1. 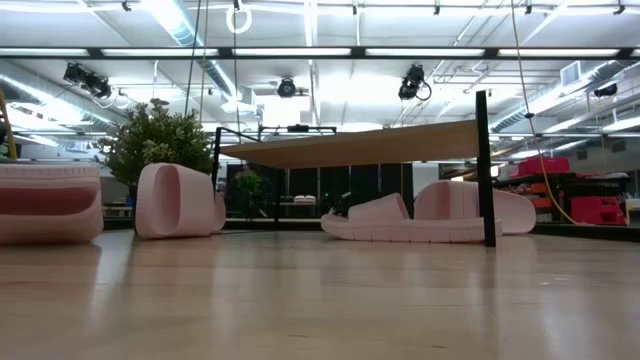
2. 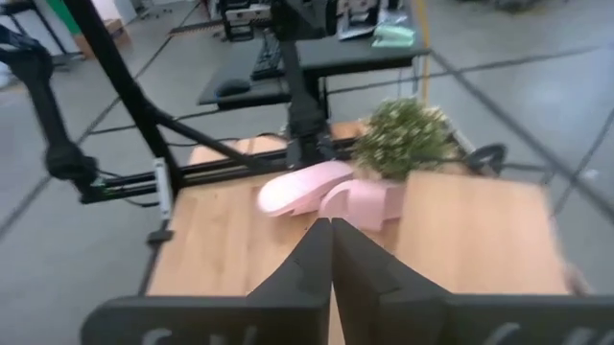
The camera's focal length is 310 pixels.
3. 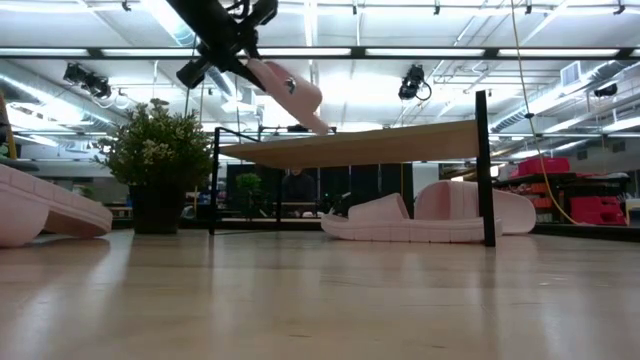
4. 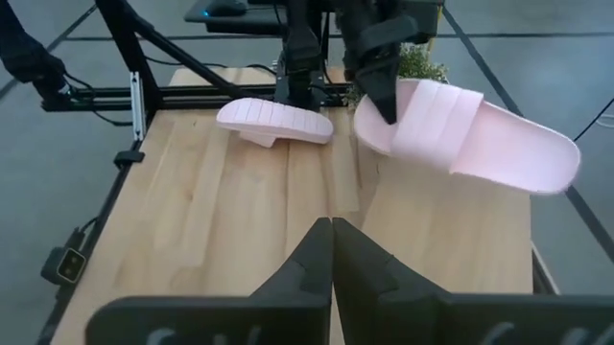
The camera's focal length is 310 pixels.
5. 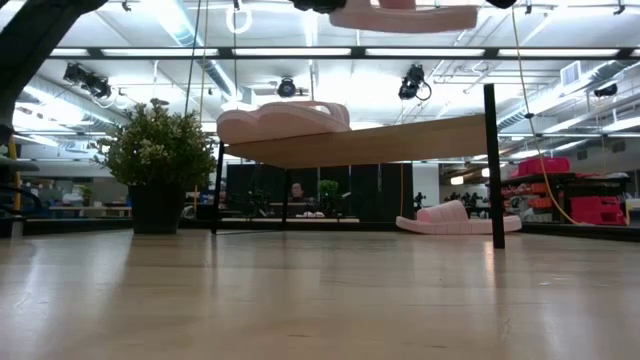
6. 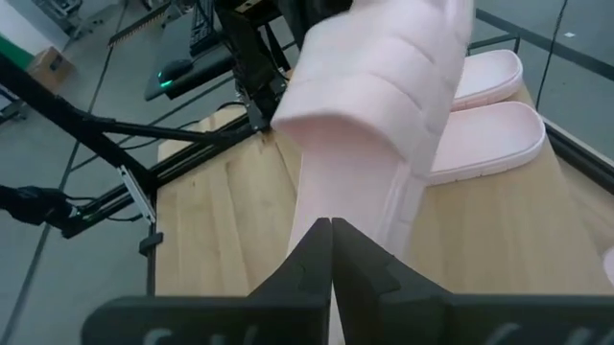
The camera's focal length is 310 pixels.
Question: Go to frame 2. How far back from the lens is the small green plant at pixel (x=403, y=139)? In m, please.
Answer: 0.57

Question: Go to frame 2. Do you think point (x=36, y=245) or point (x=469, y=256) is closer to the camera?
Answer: point (x=469, y=256)

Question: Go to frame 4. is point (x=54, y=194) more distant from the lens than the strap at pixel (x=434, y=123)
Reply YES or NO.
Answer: YES

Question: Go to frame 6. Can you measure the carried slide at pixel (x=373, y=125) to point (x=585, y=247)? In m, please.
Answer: 0.25

